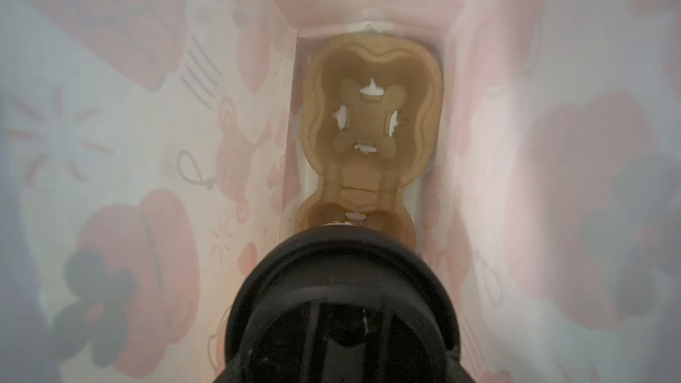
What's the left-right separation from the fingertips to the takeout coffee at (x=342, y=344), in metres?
0.002 meters to the right

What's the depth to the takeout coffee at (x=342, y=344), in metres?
Approx. 0.080 meters

